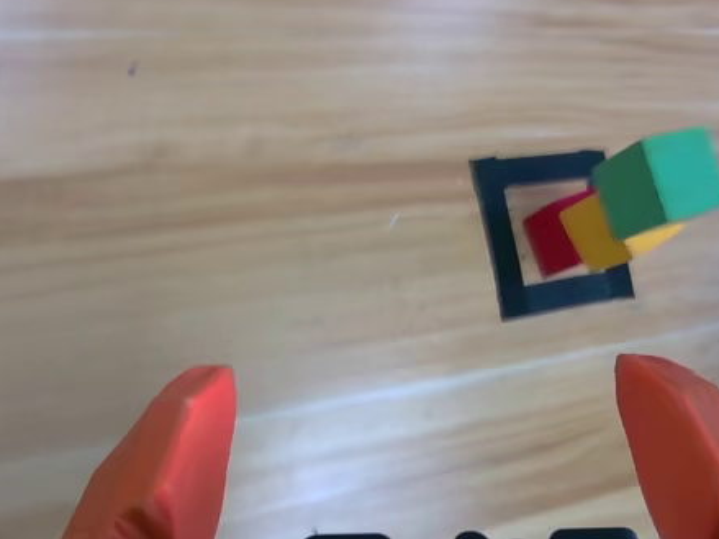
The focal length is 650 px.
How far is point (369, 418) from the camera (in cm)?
36.3
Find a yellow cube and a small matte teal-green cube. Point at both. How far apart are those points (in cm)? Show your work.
Yellow cube: pixel (583, 220), depth ≈ 35.5 cm
Small matte teal-green cube: pixel (664, 179), depth ≈ 29.6 cm
Gap in the image plane ≈ 2.1 cm
Depth gap = 35.5 − 29.6 = 5.9 cm
Distance = √(gap in the image plane² + depth gap²) = √(2.1² + 5.9²) = 6.3 cm
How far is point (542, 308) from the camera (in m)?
0.41
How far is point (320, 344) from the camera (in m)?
0.36
